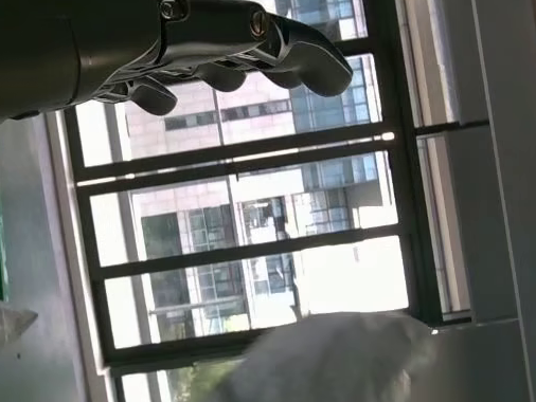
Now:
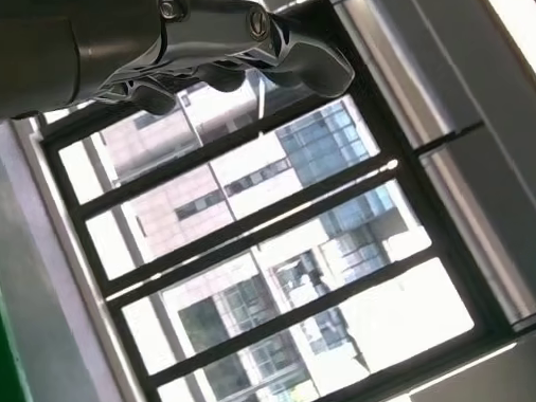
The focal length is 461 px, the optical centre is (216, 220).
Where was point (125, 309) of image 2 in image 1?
[93, 198]
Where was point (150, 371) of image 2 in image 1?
[102, 263]
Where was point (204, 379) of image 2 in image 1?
[149, 285]
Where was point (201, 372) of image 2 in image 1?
[148, 278]
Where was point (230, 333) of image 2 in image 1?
[184, 251]
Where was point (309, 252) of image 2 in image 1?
[282, 198]
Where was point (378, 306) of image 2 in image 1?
[329, 265]
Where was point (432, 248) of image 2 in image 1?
[397, 226]
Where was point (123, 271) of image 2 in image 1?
[100, 162]
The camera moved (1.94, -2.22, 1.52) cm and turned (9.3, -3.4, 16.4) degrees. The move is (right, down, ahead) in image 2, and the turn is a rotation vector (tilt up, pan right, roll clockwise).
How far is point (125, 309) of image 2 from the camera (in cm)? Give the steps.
Match in image 1: (93, 198)
Lens distortion: small
Corrected for the turn = (93, 198) rotated by (-9.3, 3.4, -16.4) degrees = (130, 304)
Parallax in x = 130 - 125 = 5 px, too small to triangulate
Depth ≈ 326.6 cm
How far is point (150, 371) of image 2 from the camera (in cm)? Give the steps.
Match in image 1: (102, 263)
Lens distortion: small
Corrected for the turn = (102, 263) rotated by (-9.3, 3.4, -16.4) degrees = (155, 366)
Parallax in x = 155 - 150 = 5 px, too small to triangulate
Depth ≈ 314.8 cm
